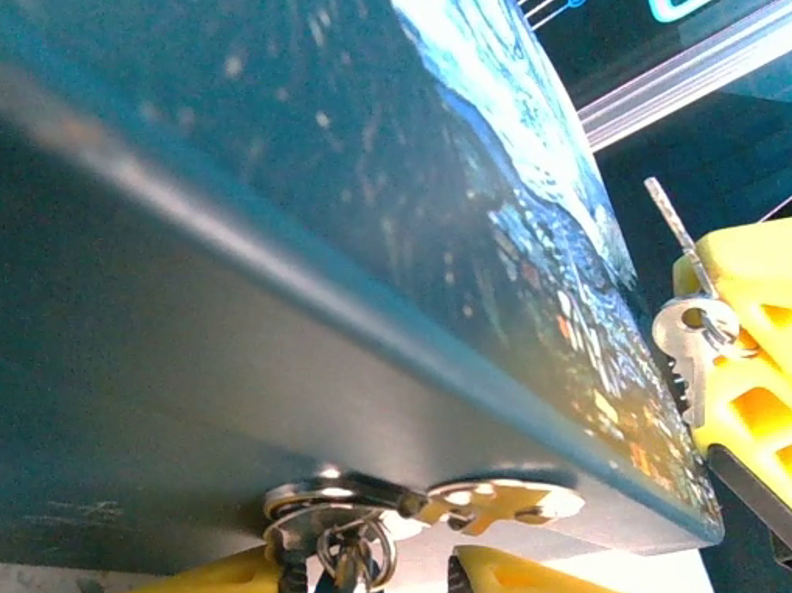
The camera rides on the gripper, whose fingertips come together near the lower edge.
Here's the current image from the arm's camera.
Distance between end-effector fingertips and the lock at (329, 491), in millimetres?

35 millimetres.

